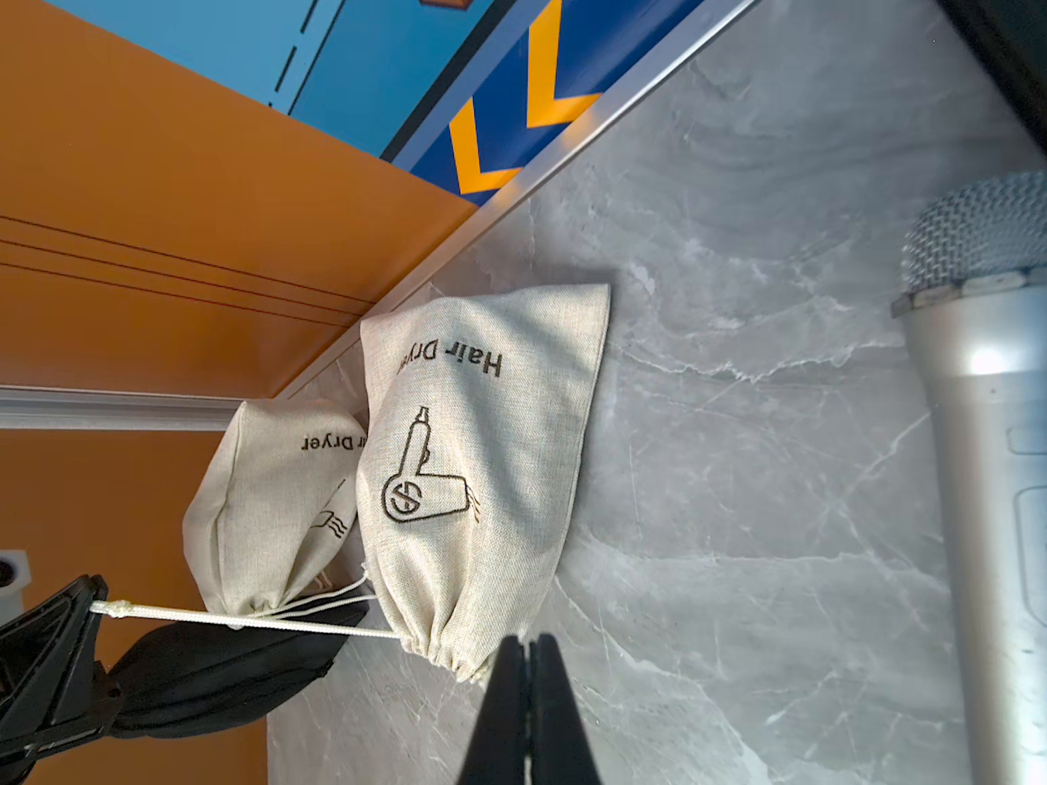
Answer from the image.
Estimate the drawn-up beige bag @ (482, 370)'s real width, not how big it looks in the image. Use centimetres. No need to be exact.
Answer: 14 cm.
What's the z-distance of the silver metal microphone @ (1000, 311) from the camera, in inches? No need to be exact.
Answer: 5 in.
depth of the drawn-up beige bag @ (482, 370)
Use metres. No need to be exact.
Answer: 0.28 m.
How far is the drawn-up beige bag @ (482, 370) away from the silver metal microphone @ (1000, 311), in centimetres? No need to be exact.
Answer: 22 cm.
